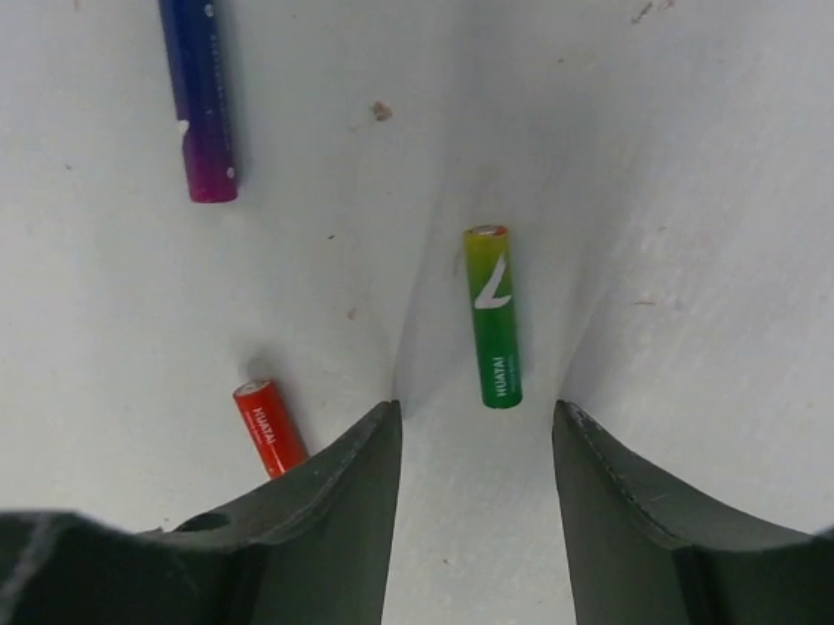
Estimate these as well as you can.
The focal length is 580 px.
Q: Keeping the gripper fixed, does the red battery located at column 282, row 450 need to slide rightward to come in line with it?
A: yes
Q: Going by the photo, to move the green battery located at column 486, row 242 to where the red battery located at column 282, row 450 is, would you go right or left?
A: left
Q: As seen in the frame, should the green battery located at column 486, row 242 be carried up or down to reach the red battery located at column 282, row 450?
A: down
